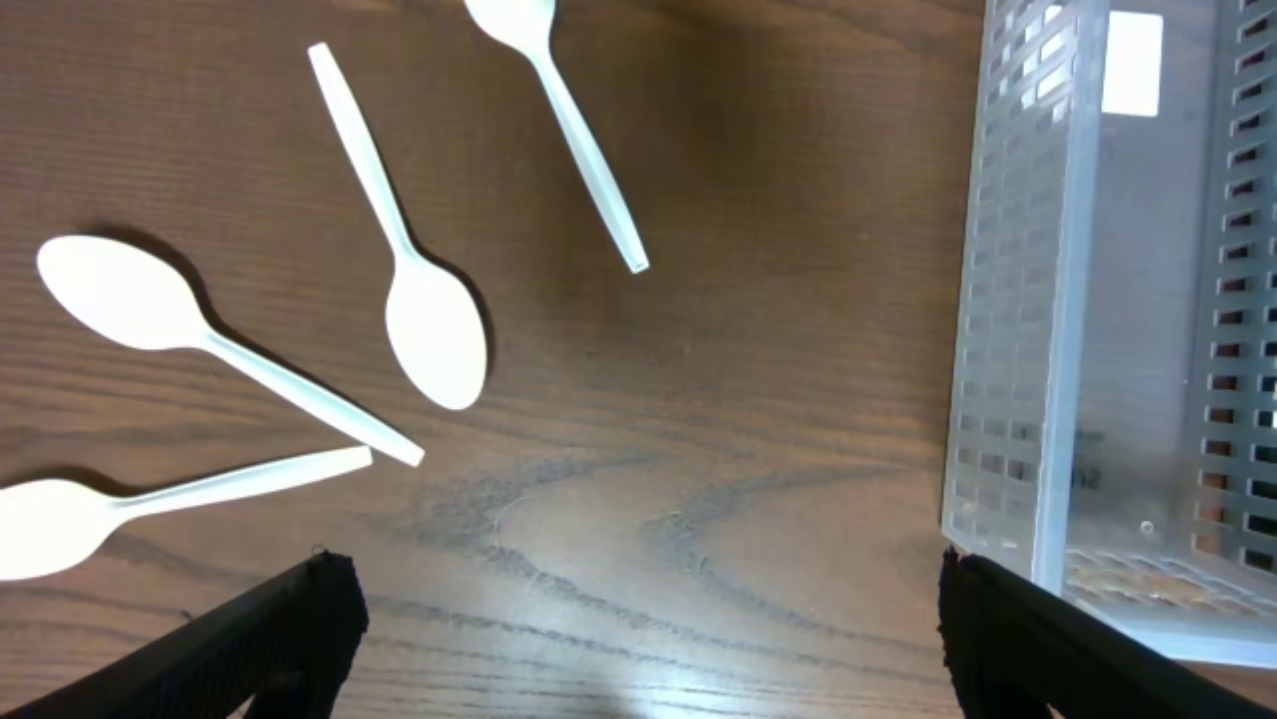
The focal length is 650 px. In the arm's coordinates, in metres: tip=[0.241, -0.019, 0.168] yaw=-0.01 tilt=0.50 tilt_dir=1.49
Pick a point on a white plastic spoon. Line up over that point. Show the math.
White plastic spoon: pixel (60, 518)
Spot straight below the gripper: (628, 456)
Gap right in the image ~ -0.238 m
Gap up in the image ~ -0.027 m
Image right, in the arm's axes = (cos(yaw), sin(yaw)) = (cos(-0.01), sin(-0.01)) = (1.000, -0.010)
Image up, in the arm's axes = (-sin(yaw), cos(yaw)) = (0.010, 1.000)
Move = gap right * image right + gap up * image up = -0.238 * (1.000, -0.010) + (-0.027) * (0.010, 1.000) = (-0.238, -0.025) m
Target = tip + move = (0.241, -0.019) + (-0.238, -0.025) = (0.003, -0.044) m
Length of the move = sqrt((-0.238)**2 + (-0.025)**2) = 0.239 m
Lined up before moving (within 0.02 m)? 0.239 >= 0.02, so no
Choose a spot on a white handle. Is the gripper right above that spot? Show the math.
White handle: pixel (294, 388)
Spot straight below the gripper: (628, 456)
Gap right in the image ~ -0.142 m
Gap up in the image ~ 0.028 m
Image right, in the arm's axes = (cos(yaw), sin(yaw)) = (cos(-0.01), sin(-0.01)) = (1.000, -0.010)
Image up, in the arm's axes = (-sin(yaw), cos(yaw)) = (0.010, 1.000)
Move = gap right * image right + gap up * image up = -0.142 * (1.000, -0.010) + 0.028 * (0.010, 1.000) = (-0.142, 0.029) m
Target = tip + move = (0.241, -0.019) + (-0.142, 0.029) = (0.099, 0.010) m
Length of the move = sqrt((-0.142)**2 + 0.029**2) = 0.145 m
Lined up (within 0.02 m)? 0.145 >= 0.02, so no
